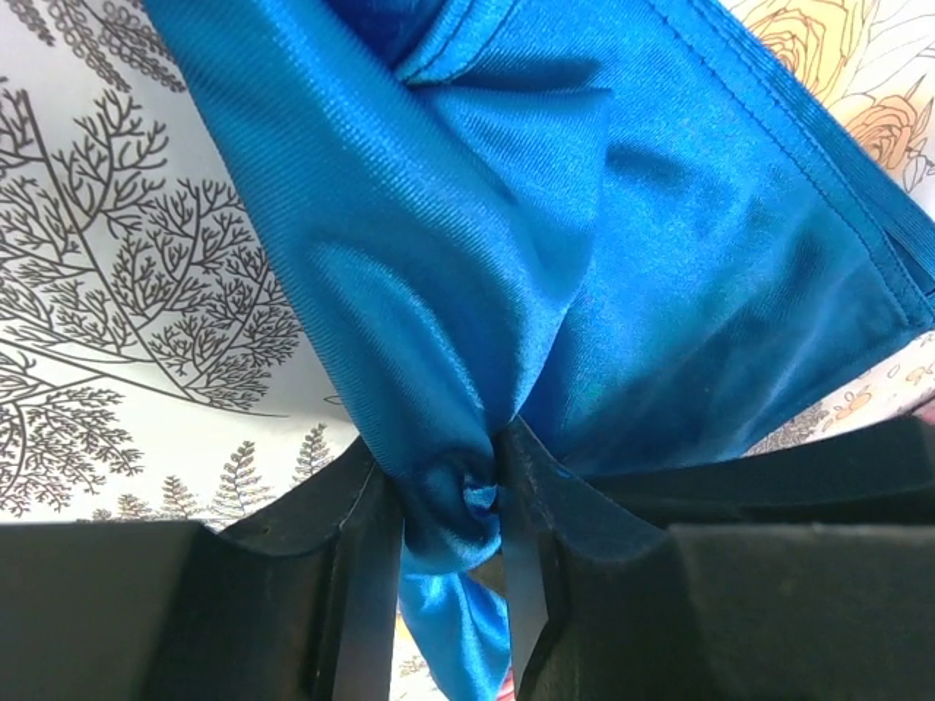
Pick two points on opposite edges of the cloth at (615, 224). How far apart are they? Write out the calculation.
True size: about 11.9 cm
Edges: (318, 350), (840, 130)
Size in the image = sqrt((840 - 318)^2 + (350 - 130)^2) = 566 px
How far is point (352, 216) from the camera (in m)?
0.094
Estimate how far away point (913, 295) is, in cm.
15.8
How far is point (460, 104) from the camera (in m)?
0.096
